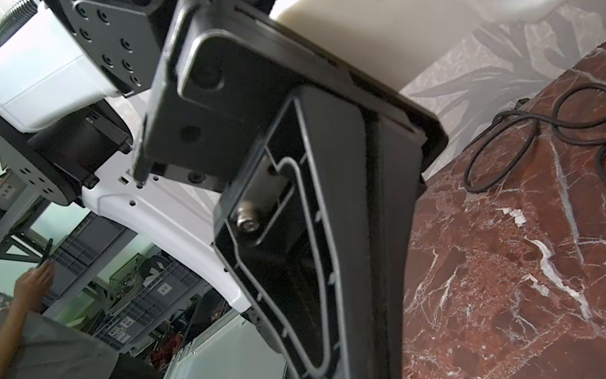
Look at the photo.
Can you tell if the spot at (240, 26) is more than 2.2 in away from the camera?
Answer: yep
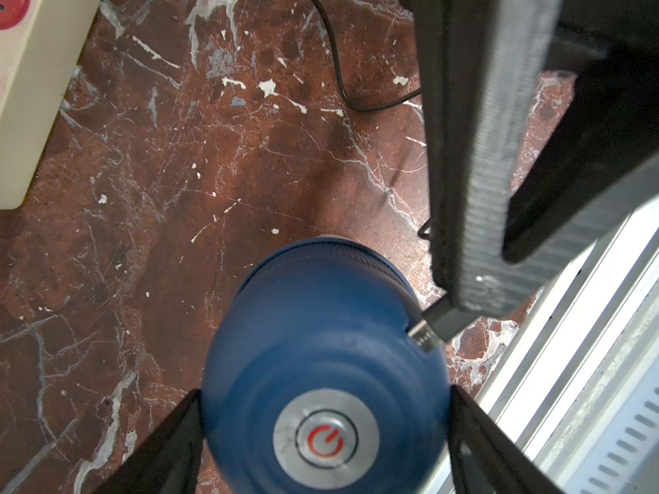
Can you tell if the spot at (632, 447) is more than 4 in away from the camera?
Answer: yep
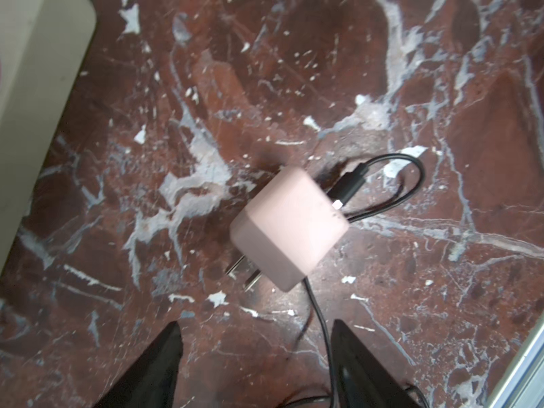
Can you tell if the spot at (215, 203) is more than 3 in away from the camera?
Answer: yep
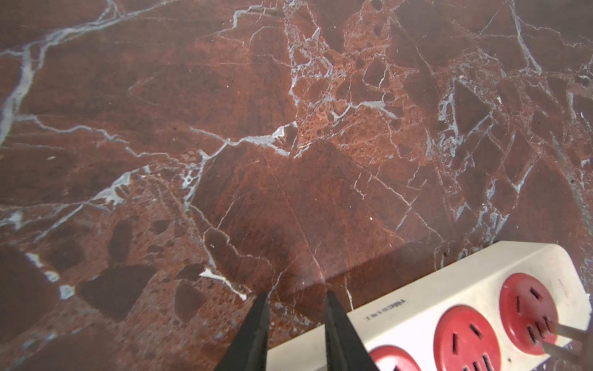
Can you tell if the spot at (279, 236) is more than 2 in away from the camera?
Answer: yep
